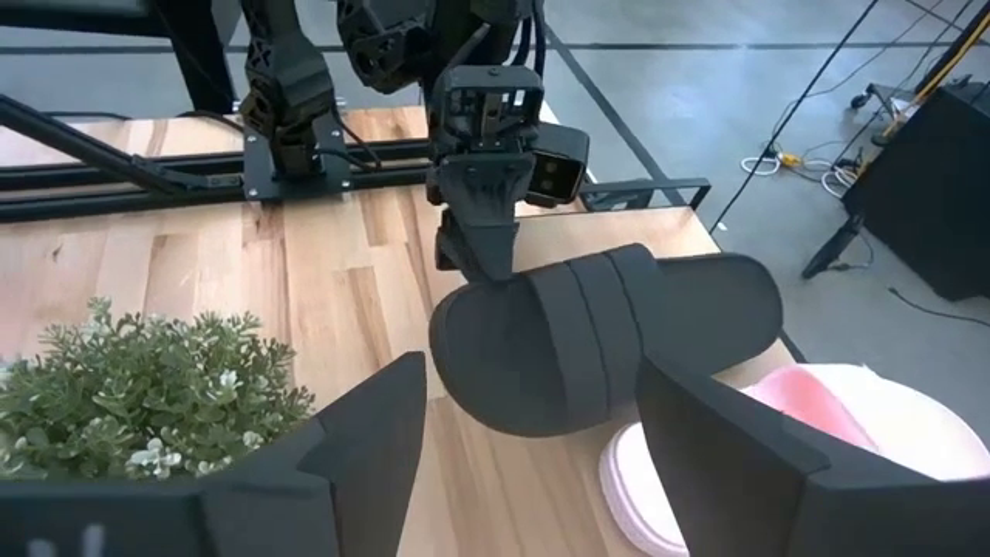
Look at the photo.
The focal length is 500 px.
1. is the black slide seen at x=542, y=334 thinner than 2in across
No
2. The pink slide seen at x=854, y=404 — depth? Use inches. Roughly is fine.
Its depth is about 11in.
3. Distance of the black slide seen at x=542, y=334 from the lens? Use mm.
The camera is 300mm from the black slide seen at x=542, y=334.
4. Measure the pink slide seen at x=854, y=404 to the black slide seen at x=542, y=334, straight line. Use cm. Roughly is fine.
That's roughly 19cm.
